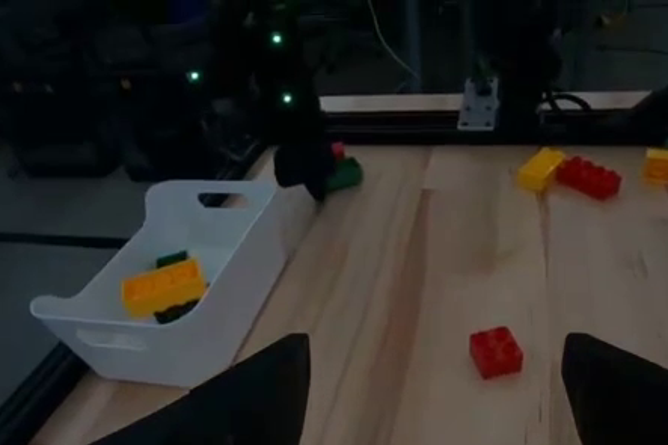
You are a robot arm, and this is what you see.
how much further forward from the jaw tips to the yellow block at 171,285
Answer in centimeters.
28.5 cm
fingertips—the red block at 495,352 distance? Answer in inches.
10.7 in
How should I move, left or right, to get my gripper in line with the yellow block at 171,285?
left
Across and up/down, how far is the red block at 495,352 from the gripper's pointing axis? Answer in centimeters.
6.2 cm right, 12.6 cm down
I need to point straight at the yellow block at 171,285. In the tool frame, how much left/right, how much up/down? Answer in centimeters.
20.4 cm left, 9.3 cm down
